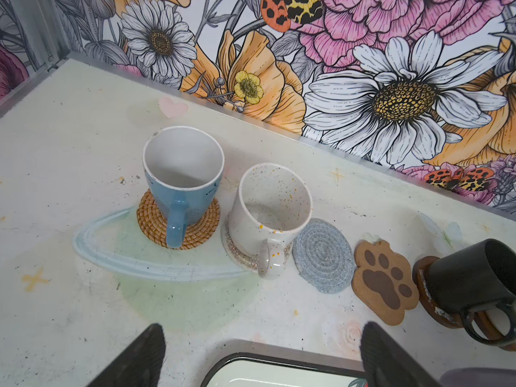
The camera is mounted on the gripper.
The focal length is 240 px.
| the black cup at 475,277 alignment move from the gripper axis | Right by 292 mm and down by 143 mm. |
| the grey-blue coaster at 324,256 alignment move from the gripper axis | Right by 96 mm and down by 143 mm. |
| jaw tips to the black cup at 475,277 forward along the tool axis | 182 mm. |
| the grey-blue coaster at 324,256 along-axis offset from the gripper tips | 228 mm. |
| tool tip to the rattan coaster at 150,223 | 261 mm. |
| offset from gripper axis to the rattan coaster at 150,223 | Left by 144 mm and down by 72 mm. |
